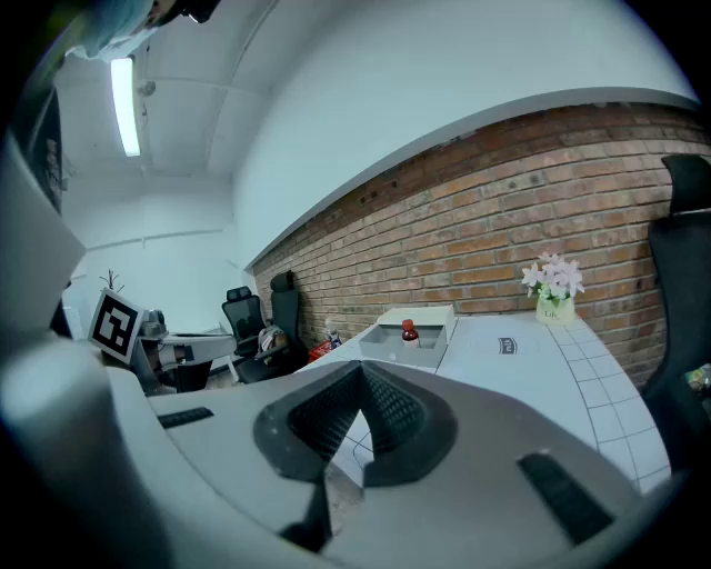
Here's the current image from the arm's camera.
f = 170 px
Query: Length of the straight line joining the bottle seen at [409, 330] and point [369, 267] in m?
Result: 0.50
Query: What's the camera depth reading for point [501, 346] in m?
Result: 0.35
Query: Does the camera see point [421, 155] at a greater distance than point [358, 189]? Answer yes or no.
Result: no
